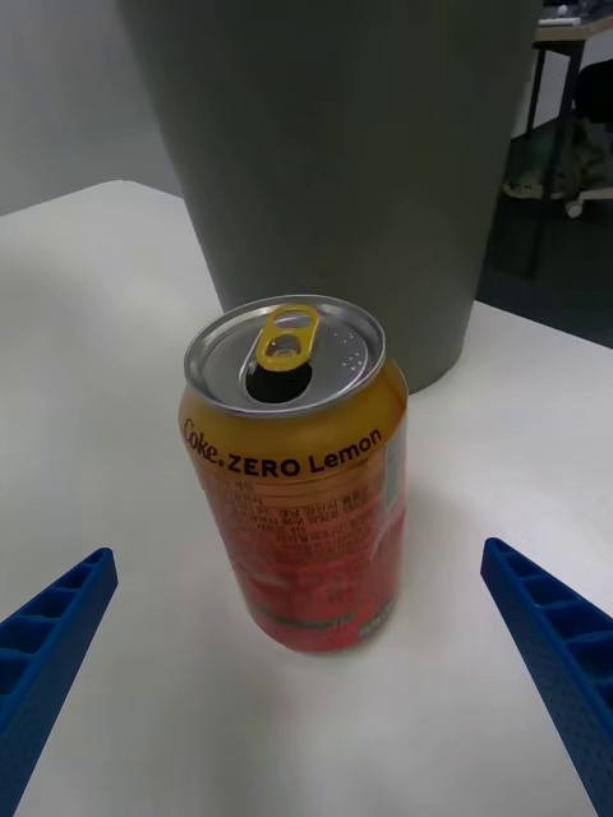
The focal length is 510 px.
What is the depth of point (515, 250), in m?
1.91
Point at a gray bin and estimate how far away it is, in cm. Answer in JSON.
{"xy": [345, 165], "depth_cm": 20.9}
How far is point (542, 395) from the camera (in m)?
0.30
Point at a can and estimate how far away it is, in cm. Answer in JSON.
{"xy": [308, 485], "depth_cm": 12.6}
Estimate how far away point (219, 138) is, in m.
0.22
